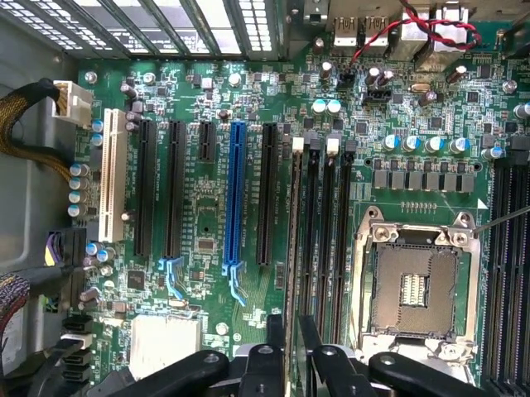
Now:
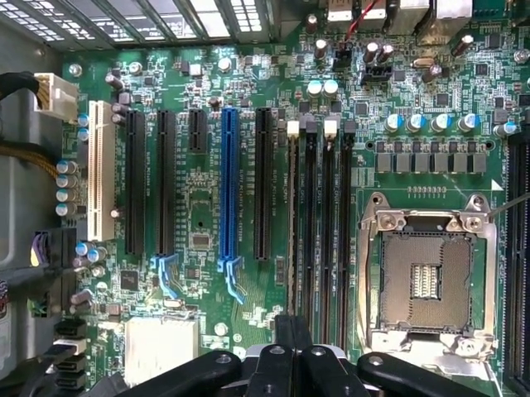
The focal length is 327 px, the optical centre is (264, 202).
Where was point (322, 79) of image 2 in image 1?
[326, 98]
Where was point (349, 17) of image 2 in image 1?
[354, 43]
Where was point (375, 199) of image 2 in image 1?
[371, 212]
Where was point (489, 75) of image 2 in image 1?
[479, 102]
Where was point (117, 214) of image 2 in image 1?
[127, 217]
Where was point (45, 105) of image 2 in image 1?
[62, 111]
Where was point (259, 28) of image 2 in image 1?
[270, 48]
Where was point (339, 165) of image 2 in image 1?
[339, 179]
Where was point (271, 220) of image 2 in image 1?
[273, 228]
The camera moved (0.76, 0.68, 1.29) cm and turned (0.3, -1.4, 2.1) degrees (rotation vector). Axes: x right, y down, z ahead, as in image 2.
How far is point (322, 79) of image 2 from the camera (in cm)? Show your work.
Same point in image 1: (326, 98)
Lens distortion: small
Without the rotation = (326, 98) rotated by (-0.3, 1.4, -2.1) degrees = (330, 97)
Parallax in y = 97 - 79 = 18 px
Pixels from centre = 97 - 202 = -105 px
Depth = (focal length * move down - pixels from centre * move ahead) / parallax = (327 * 0.68 - (-105) * 1.29) / 18 = (222.36 - (-135.45)) / 18 = 357.81 / 18 = 19.9 cm
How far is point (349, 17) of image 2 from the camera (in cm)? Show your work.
Same point in image 1: (354, 43)
Lens distortion: small
Without the rotation = (354, 43) rotated by (-0.3, 1.4, -2.1) degrees = (357, 41)
Parallax in y = 41 - 17 = 24 px
Pixels from centre = 41 - 202 = -161 px
Depth = (focal length * move down - pixels from centre * move ahead) / parallax = (327 * 0.68 - (-161) * 1.29) / 24 = (222.36 - (-207.69)) / 24 = 430.05 / 24 = 17.9 cm
